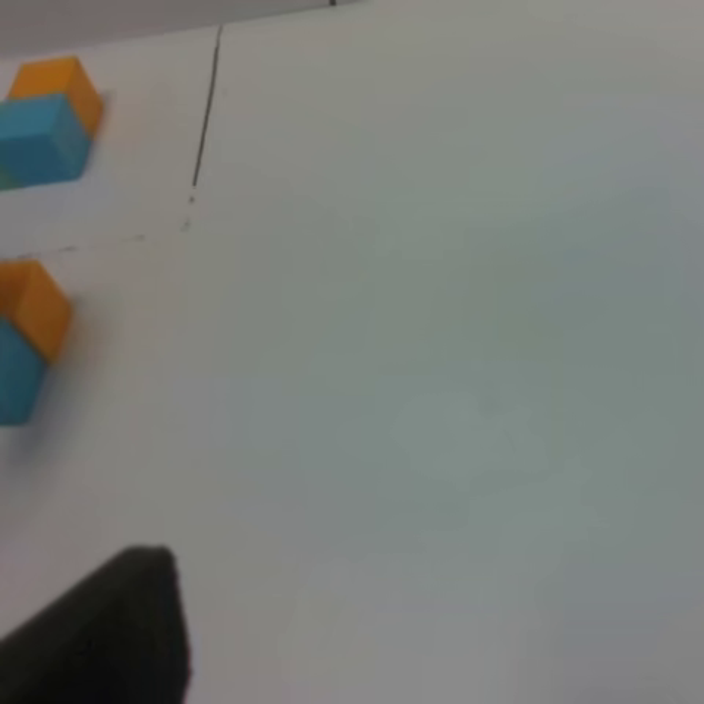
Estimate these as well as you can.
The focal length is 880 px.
Q1. How far is it from the fingertips to the loose orange cube seen at (31, 305), in inches? Format: JSON
A1. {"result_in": 14.7}

